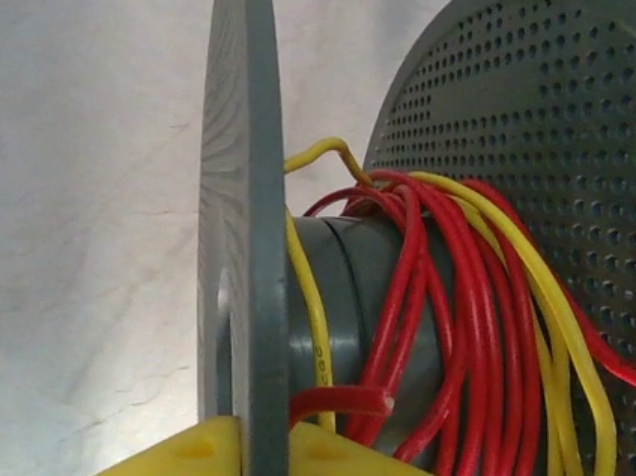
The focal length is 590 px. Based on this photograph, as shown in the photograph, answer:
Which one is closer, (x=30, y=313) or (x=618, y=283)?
(x=618, y=283)

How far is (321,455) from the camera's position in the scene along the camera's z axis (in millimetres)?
79

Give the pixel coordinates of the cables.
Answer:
[468,337]

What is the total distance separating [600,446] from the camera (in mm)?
115

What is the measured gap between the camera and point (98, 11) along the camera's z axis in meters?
0.251

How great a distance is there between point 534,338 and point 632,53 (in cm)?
5.8

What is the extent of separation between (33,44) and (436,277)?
21.0cm

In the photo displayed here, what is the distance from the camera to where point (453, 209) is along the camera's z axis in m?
0.143

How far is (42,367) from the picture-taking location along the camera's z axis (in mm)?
268

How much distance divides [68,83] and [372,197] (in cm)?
16.8

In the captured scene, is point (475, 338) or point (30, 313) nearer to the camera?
point (475, 338)

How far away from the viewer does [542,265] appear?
0.129 m

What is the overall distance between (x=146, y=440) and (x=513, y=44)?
0.240 m

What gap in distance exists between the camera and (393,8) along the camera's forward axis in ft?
0.912

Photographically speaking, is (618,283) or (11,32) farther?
(11,32)

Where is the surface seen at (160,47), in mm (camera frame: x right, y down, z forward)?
(-71, -86, 259)

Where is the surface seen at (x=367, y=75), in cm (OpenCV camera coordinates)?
(2.3, -7.6, 28.0)

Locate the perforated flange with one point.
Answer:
(596,170)

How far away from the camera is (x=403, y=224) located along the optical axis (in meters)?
0.145
